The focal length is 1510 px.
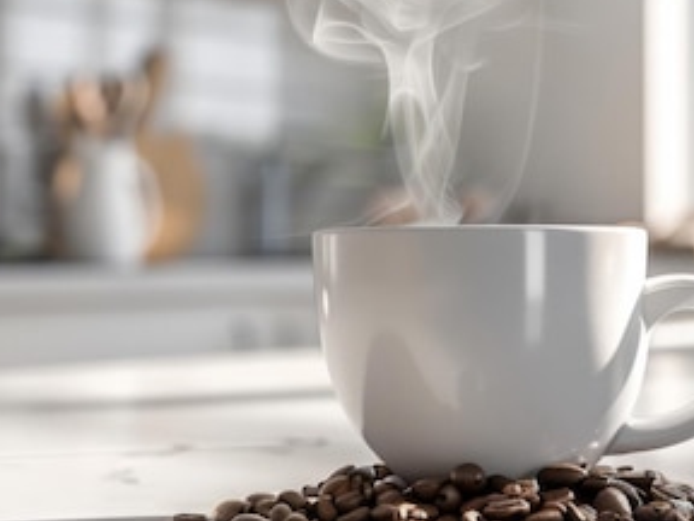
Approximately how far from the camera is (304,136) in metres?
3.85

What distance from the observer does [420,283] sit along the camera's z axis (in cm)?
56

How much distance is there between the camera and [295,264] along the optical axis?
325 cm

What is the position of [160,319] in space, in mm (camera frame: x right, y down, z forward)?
(-328, 104, 2639)

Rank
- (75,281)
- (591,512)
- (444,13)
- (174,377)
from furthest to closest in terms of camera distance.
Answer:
1. (75,281)
2. (174,377)
3. (444,13)
4. (591,512)

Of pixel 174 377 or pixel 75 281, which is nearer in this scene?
pixel 174 377

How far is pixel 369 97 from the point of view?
4.02 metres

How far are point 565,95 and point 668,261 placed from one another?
91 centimetres

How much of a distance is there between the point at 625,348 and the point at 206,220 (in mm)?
3028

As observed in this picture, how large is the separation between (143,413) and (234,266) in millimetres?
2002

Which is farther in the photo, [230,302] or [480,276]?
[230,302]

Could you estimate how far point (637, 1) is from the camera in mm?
3882

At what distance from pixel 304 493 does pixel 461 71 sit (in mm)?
220

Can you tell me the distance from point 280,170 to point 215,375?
2456mm

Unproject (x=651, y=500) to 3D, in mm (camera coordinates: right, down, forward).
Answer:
(110, 87, 551)

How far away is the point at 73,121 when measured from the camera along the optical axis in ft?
9.84

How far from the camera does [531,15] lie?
3.70 meters

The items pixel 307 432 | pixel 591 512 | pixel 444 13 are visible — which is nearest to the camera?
pixel 591 512

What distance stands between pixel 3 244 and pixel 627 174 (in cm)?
169

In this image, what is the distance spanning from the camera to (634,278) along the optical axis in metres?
0.59

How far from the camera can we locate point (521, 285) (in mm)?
559

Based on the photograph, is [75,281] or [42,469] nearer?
[42,469]

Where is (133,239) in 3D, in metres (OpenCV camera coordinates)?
(-0.41, -0.04, 2.91)
